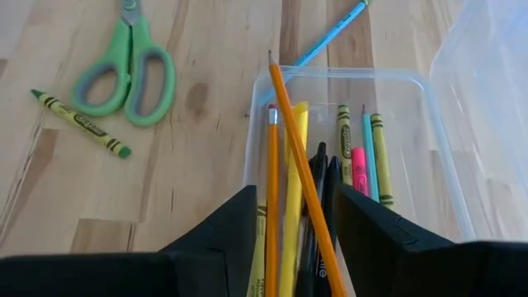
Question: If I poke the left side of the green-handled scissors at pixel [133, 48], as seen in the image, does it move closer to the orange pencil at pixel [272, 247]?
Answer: yes

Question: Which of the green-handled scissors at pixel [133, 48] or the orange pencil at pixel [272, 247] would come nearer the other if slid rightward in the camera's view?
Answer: the green-handled scissors

